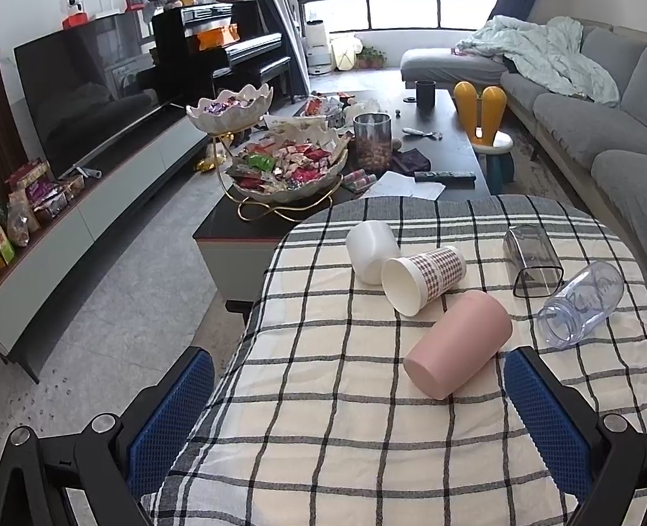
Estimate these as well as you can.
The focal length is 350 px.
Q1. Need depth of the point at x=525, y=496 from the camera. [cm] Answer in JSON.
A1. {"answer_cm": 23.0}

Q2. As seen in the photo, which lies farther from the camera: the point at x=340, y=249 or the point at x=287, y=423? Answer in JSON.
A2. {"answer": "point at x=340, y=249"}

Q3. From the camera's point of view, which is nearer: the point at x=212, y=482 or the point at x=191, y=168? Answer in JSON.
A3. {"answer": "point at x=212, y=482"}

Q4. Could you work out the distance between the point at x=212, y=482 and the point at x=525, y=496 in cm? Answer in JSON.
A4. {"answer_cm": 29.7}

